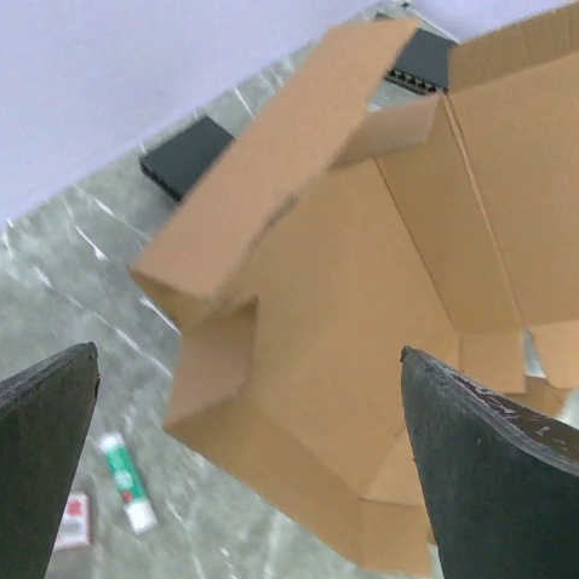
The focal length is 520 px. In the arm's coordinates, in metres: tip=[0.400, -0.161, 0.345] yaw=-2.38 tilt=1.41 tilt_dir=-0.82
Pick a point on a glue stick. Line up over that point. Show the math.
Glue stick: pixel (110, 442)
Spot straight below the gripper: (225, 471)
Gap right in the picture: about -0.093 m
Gap up in the picture: about 0.047 m
Picture right, in the arm's axes = (cos(yaw), sin(yaw)) = (cos(-2.38), sin(-2.38)) = (-0.724, -0.690)
Picture up, in the arm's axes = (-sin(yaw), cos(yaw)) = (0.690, -0.724)
Move = gap right * picture right + gap up * picture up = -0.093 * (-0.724, -0.690) + 0.047 * (0.690, -0.724) = (0.100, 0.030) m
Target = tip + move = (0.400, -0.161) + (0.100, 0.030) = (0.500, -0.131) m
Distance to move = sqrt(0.100^2 + 0.030^2) = 0.104 m
Lined up before moving (within 0.02 m)? 0.104 >= 0.02, so no
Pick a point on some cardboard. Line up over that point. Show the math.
Cardboard: pixel (550, 202)
Spot straight below the gripper: (225, 471)
Gap right in the picture: about 0.210 m
Gap up in the picture: about 0.174 m
Picture right, in the arm's axes = (cos(yaw), sin(yaw)) = (cos(-2.38), sin(-2.38)) = (-0.724, -0.690)
Picture up, in the arm's axes = (-sin(yaw), cos(yaw)) = (0.690, -0.724)
Move = gap right * picture right + gap up * picture up = 0.210 * (-0.724, -0.690) + 0.174 * (0.690, -0.724) = (-0.032, -0.271) m
Target = tip + move = (0.400, -0.161) + (-0.032, -0.271) = (0.368, -0.432) m
Distance to move = sqrt((-0.032)^2 + (-0.271)^2) = 0.273 m
Lined up before moving (within 0.02 m)? 0.273 >= 0.02, so no
